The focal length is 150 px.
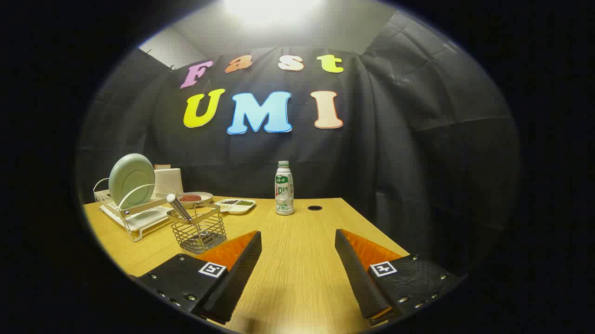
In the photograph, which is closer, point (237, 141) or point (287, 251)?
point (287, 251)

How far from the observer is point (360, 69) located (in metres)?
0.771

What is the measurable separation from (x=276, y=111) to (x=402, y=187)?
0.778 meters

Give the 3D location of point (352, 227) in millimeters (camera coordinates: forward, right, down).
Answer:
(354, 130, 159)

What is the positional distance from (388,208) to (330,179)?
0.350 meters

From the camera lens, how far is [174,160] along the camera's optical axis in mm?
708

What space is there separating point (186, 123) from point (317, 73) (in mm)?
929

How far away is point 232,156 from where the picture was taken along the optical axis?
0.741 meters

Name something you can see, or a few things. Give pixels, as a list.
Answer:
- dish rack [122, 213]
- basket [201, 231]

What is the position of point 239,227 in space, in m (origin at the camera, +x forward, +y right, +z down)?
(0.360, -0.165, 0.168)

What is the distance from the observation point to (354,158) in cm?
79.4

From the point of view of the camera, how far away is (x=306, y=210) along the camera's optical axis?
0.533 meters

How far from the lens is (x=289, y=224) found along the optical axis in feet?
1.303

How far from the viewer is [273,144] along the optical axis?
0.761 meters

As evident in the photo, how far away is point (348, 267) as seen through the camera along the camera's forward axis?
9.5 cm

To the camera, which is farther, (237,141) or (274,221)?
(237,141)

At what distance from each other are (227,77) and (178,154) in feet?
2.203

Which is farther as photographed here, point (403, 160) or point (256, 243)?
point (403, 160)
